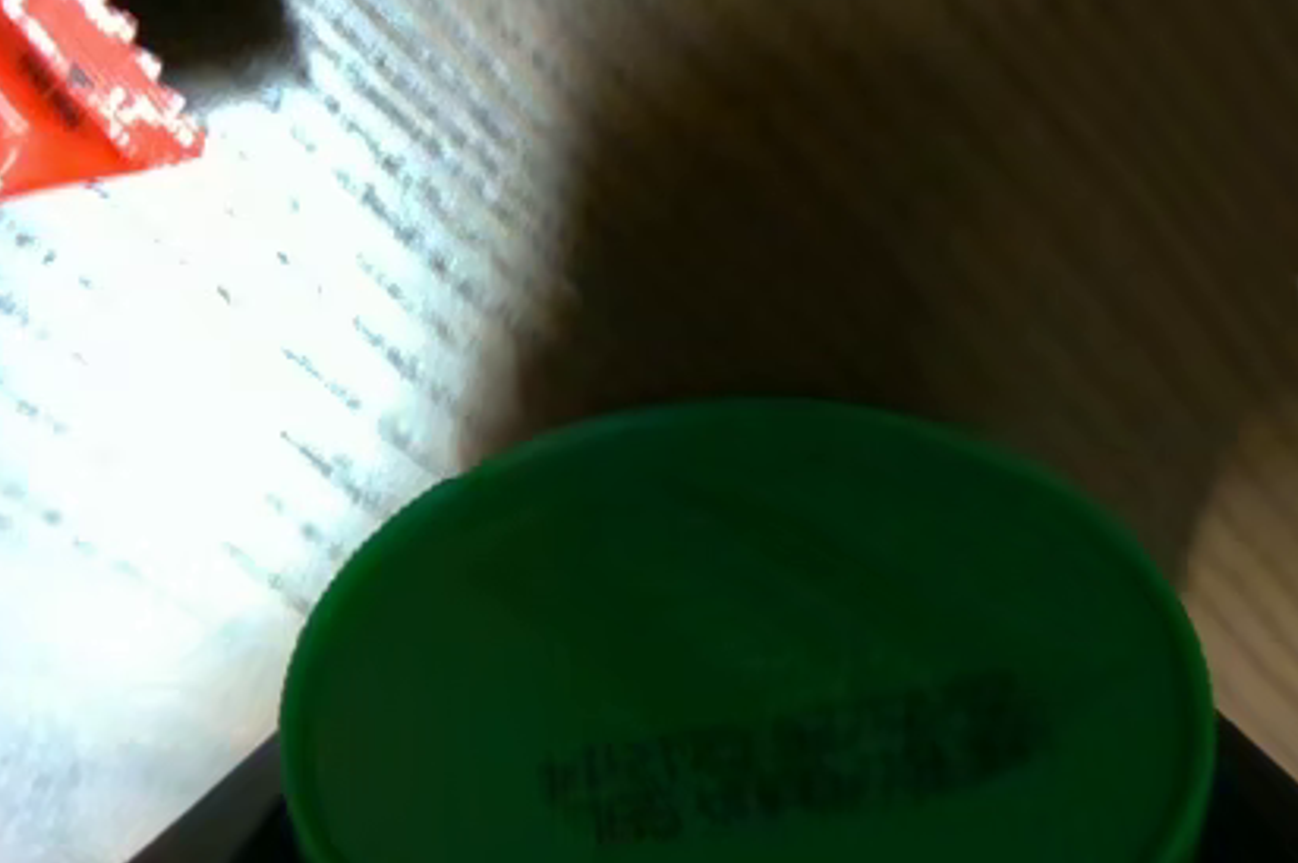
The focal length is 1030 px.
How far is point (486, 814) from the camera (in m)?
0.065
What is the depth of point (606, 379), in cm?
10.5
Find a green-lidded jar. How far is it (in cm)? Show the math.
Location: (751, 681)
Opposite edges: (288, 685), (1208, 685)
Span in pixels = 1208 - 288 = 920 px
Actual span ≈ 6.5 cm
Distance from the camera = focal length · actual span / span in pixels = 1030 · 6.5 / 920 = 7.3 cm
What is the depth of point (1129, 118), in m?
0.095
